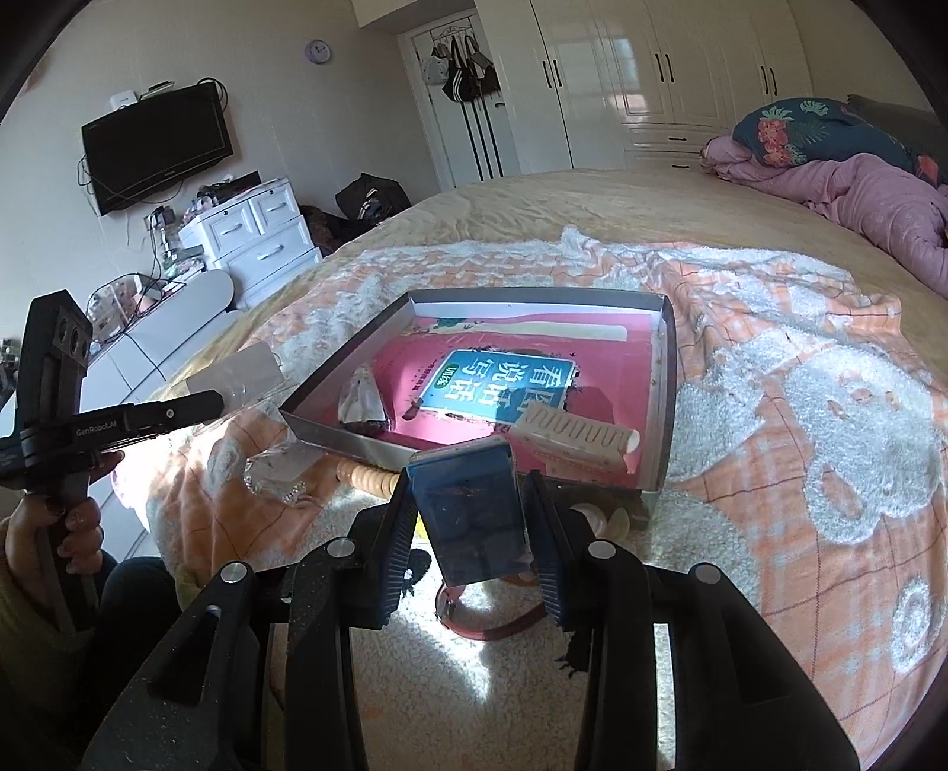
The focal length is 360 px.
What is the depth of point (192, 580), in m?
0.18
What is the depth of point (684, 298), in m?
0.32
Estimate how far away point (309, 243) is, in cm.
161.6
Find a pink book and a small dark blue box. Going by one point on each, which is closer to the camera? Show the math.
Pink book: at (611, 362), depth ≈ 30.3 cm
Small dark blue box: at (471, 516), depth ≈ 10.0 cm
Comparison: 10.0 < 30.3
Answer: small dark blue box
